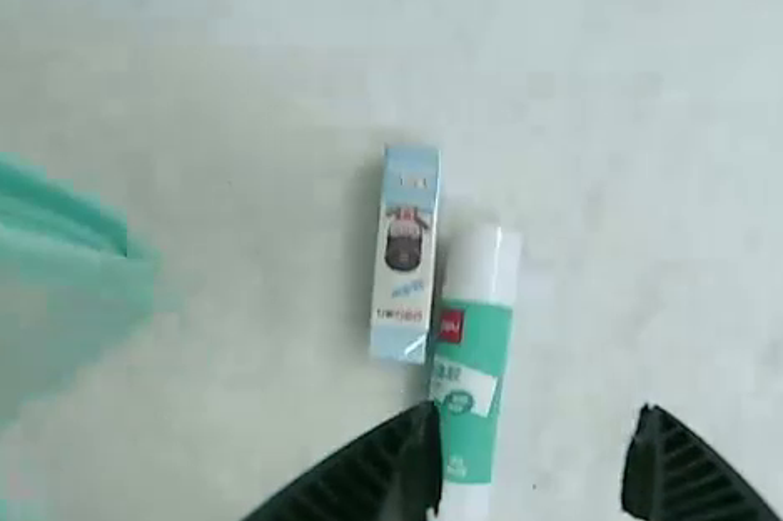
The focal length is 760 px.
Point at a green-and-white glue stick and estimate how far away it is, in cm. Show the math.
Position in the image: (483, 254)
Edges: (433, 371), (500, 380)
Size in the image = sqrt((500 - 433)^2 + (380 - 371)^2) = 68 px
Real size: about 2.0 cm
Depth = focal length * real size / size in the image = 760 * 2.0 / 68 = 22.4 cm
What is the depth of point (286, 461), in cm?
22.6
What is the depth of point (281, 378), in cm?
22.8
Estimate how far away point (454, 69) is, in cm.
23.7
